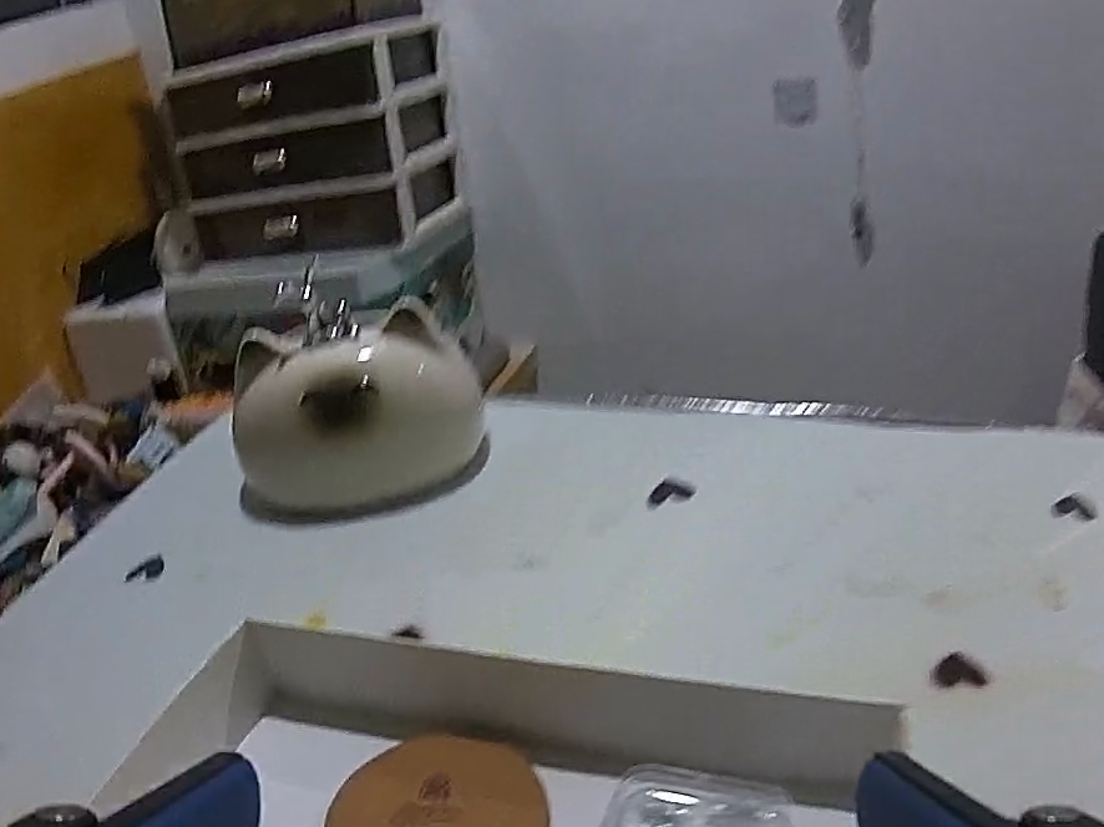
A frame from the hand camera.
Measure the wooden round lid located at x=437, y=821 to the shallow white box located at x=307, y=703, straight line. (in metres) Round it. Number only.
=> 0.12
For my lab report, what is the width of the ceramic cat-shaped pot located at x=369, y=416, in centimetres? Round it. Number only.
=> 11
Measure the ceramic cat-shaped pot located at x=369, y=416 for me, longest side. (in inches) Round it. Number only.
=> 7
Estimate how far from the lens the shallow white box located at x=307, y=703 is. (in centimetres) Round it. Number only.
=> 46
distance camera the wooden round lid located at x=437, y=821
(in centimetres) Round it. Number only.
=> 38
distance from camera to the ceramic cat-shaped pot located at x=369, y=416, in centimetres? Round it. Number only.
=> 58
